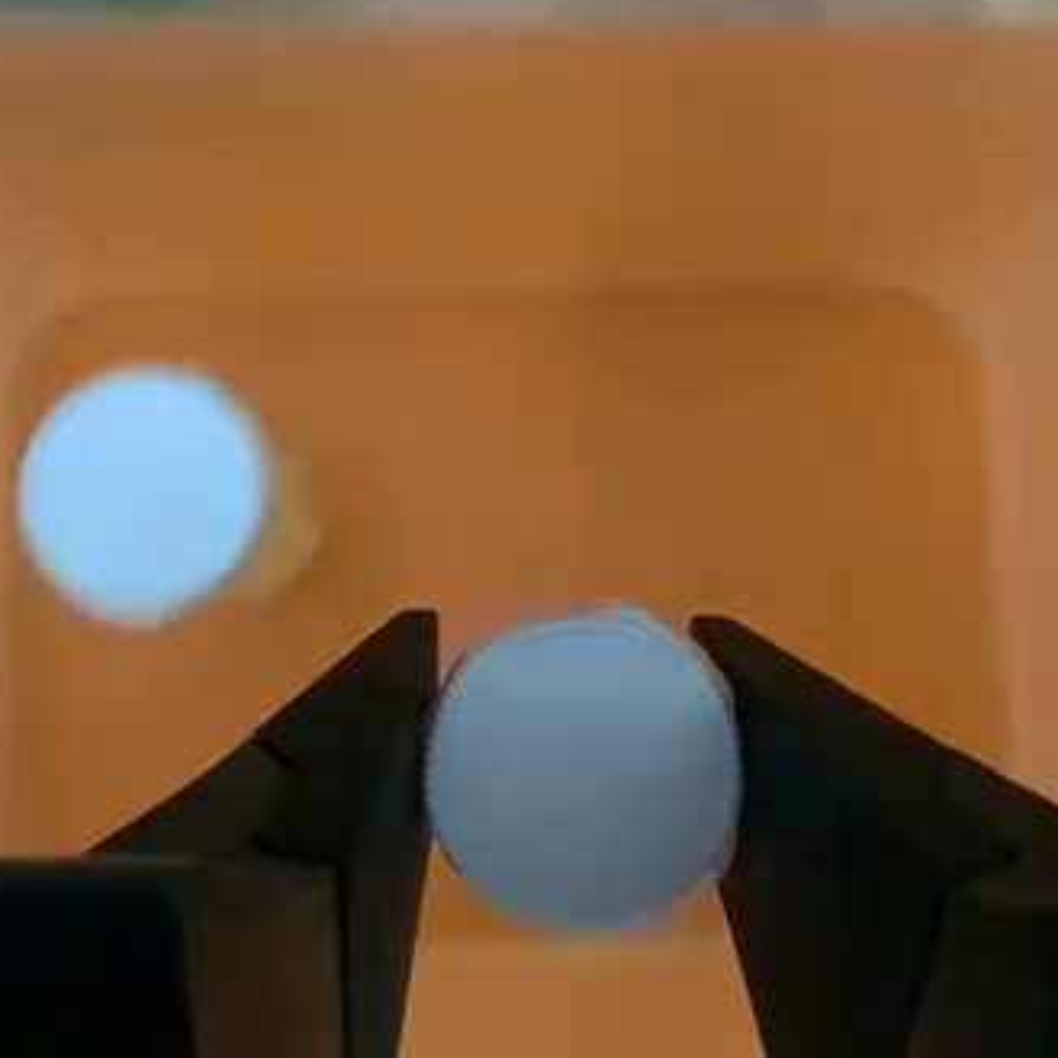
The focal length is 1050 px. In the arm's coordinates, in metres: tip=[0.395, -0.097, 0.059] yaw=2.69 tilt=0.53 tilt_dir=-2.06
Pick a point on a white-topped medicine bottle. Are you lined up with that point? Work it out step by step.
White-topped medicine bottle: pixel (583, 776)
Spot straight below the gripper: (571, 672)
Gap right in the image ~ -0.001 m
Gap up in the image ~ -0.008 m
Image right, in the arm's axes = (cos(yaw), sin(yaw)) = (cos(2.69), sin(2.69)) = (-0.900, 0.436)
Image up, in the arm's axes = (-sin(yaw), cos(yaw)) = (-0.436, -0.900)
Move = gap right * image right + gap up * image up = -0.001 * (-0.900, 0.436) + (-0.008) * (-0.436, -0.900) = (0.004, 0.007) m
Goal = tip + move = (0.395, -0.097) + (0.004, 0.007) = (0.399, -0.090) m
Length of the move = sqrt(0.004**2 + 0.007**2) = 0.008 m
Lined up (within 0.02 m)? 0.008 < 0.02, so yes
